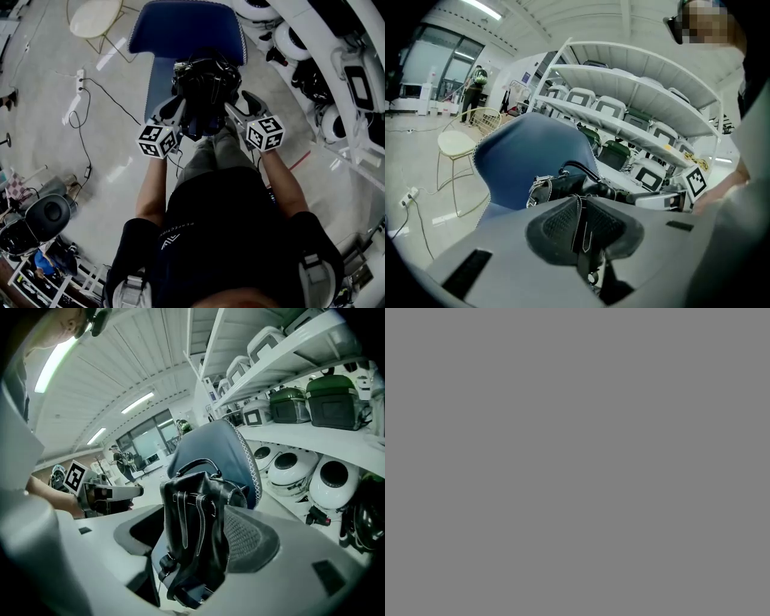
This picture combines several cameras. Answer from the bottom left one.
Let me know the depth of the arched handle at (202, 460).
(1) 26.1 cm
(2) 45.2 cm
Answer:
(1)
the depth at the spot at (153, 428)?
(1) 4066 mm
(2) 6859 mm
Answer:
(1)
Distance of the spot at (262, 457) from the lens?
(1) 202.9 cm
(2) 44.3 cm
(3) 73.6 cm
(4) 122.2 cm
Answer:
(3)
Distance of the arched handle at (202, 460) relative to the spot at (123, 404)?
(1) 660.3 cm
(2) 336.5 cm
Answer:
(2)
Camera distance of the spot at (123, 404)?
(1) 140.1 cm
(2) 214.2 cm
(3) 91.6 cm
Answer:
(2)
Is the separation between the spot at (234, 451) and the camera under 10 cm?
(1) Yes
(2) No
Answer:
(2)
